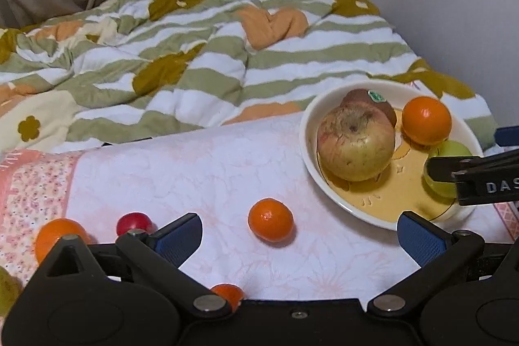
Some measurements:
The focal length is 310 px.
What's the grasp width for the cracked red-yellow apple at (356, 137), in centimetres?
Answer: Probably around 6.8cm.
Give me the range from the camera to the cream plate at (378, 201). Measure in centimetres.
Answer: That's 27.8cm.
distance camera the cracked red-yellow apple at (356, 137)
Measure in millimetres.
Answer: About 252mm.
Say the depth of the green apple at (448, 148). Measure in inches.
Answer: Estimated at 10.3in.
